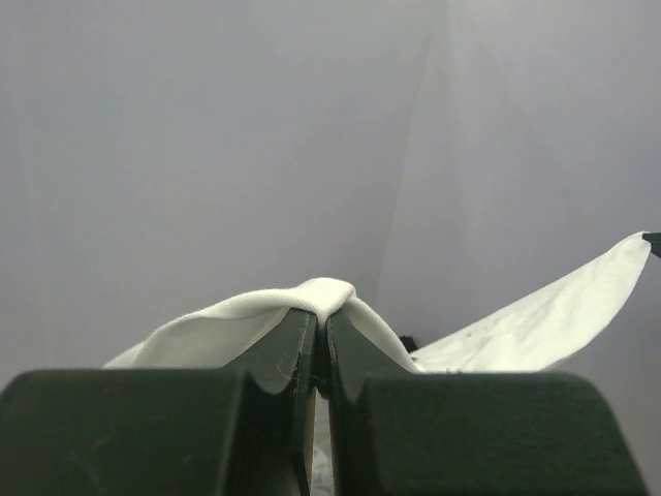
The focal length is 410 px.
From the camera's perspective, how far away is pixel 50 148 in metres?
0.59

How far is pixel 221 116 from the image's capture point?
727mm

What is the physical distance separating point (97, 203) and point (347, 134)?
532mm

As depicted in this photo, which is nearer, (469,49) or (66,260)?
(66,260)

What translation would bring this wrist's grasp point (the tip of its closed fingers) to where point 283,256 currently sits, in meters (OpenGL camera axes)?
(-0.089, 0.006, -0.800)

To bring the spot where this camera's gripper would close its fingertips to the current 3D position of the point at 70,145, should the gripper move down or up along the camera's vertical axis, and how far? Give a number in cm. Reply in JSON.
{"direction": "up", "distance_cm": 17.8}

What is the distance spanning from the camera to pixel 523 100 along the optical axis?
2.668ft

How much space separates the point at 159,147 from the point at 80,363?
0.42 meters

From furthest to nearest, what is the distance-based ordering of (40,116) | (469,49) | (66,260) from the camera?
(469,49), (66,260), (40,116)

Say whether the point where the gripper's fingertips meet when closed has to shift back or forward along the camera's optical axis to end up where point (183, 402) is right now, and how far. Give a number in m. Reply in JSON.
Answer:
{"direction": "back", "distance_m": 0.117}

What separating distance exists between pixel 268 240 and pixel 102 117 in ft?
1.32

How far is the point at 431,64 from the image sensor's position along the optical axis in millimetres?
967

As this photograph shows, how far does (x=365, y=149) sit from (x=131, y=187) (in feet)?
1.74

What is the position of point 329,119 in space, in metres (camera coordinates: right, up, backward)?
(0.016, 0.285, -0.873)

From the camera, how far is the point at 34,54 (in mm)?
535

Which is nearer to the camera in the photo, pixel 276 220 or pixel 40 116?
pixel 40 116

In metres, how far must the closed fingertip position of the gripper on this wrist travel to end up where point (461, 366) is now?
0.22

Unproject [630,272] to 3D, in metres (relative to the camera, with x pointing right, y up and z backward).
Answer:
(0.297, -0.020, -0.385)

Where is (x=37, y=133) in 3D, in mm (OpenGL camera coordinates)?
(-407, 168, -572)

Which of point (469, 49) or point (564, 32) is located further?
point (469, 49)

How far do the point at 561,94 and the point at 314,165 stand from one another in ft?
1.65

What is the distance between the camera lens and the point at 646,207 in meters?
0.68

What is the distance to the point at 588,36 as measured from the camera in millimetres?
712

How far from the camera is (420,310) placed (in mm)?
1091

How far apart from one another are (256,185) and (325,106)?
0.22 m

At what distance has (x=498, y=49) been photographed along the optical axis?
83.8 cm

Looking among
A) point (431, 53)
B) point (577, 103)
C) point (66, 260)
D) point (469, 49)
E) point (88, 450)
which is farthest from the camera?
point (431, 53)
